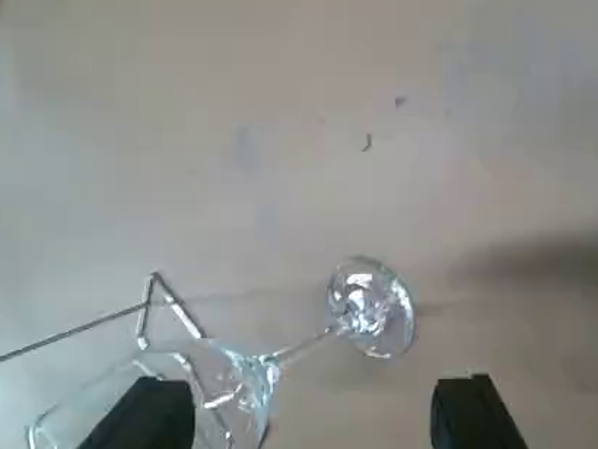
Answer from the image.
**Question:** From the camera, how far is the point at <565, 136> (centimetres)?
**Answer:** 24

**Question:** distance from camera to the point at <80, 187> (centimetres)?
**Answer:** 67

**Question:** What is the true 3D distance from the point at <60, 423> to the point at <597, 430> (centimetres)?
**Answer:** 102

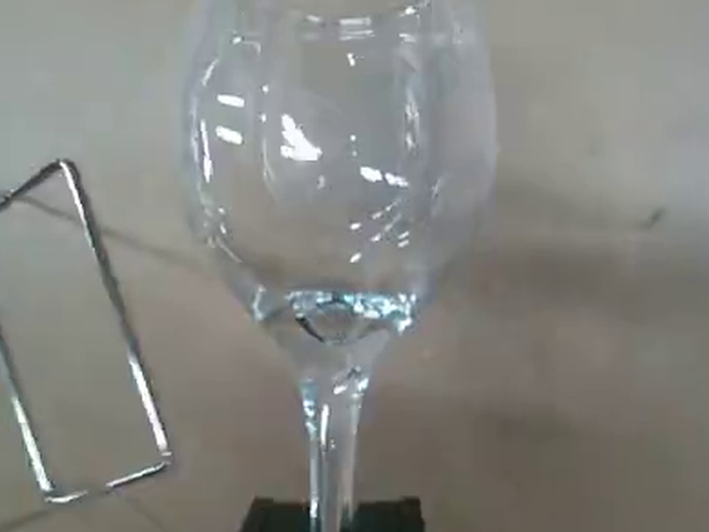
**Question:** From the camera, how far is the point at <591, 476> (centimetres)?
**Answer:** 30

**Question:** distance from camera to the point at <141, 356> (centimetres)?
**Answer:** 42

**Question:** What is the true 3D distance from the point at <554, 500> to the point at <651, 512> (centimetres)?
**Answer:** 4

